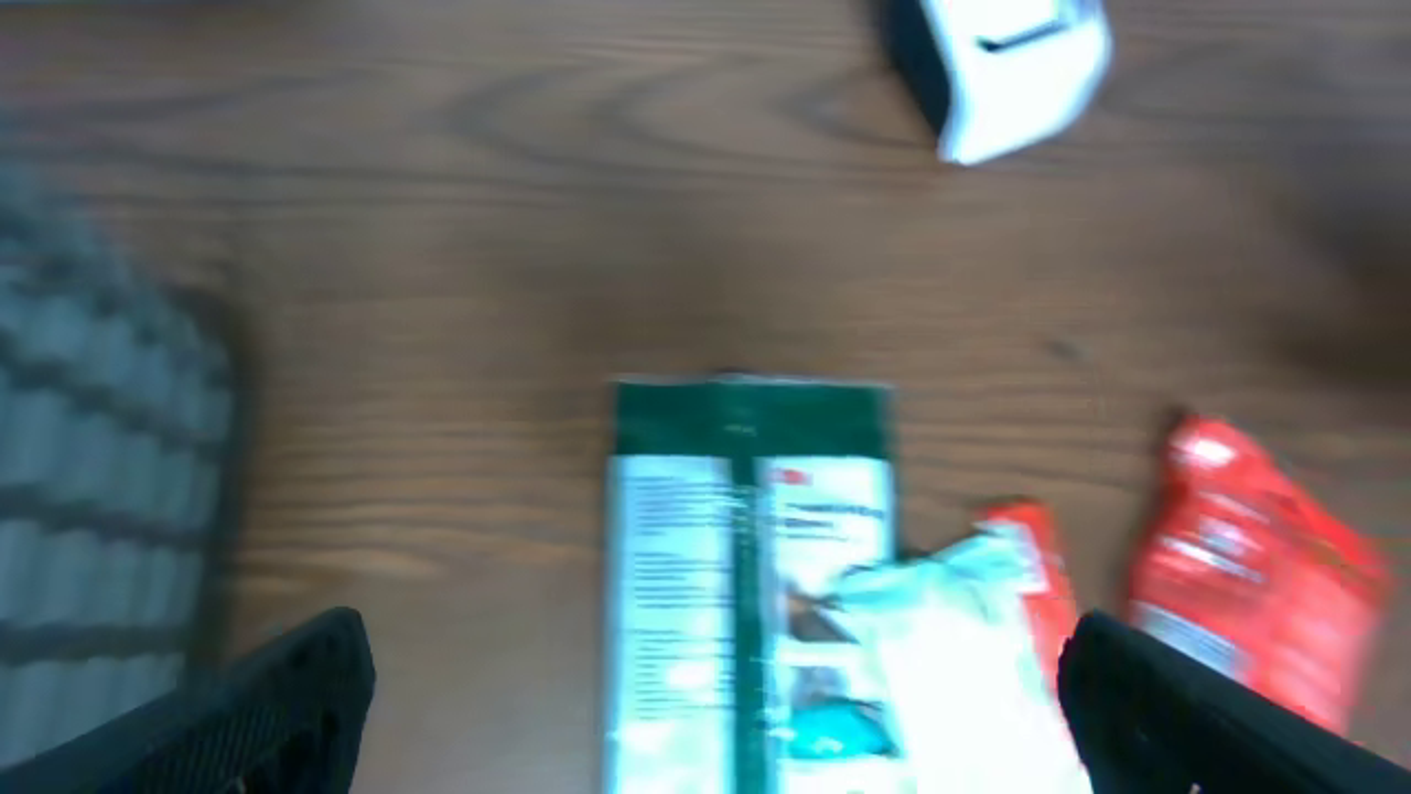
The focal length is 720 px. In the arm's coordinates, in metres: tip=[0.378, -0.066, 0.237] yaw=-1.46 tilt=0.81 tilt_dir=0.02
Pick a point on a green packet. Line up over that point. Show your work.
Green packet: pixel (752, 481)
Where the gripper would land: (656, 654)
Offset right in the picture ~ 0.043 m
Offset up in the picture ~ 0.079 m
Picture right, in the arm's axes = (cos(yaw), sin(yaw)) = (cos(-1.46), sin(-1.46)) = (0.111, -0.994)
Picture up, in the arm's axes = (-sin(yaw), cos(yaw)) = (0.994, 0.111)
Move = offset right * picture right + offset up * picture up = 0.043 * (0.111, -0.994) + 0.079 * (0.994, 0.111) = (0.083, -0.034) m
Target = tip + move = (0.378, -0.066) + (0.083, -0.034) = (0.461, -0.100) m
Distance to move = sqrt(0.083**2 + (-0.034)**2) = 0.090 m
Lined up already (within 0.02 m)? 0.090 >= 0.02, so no
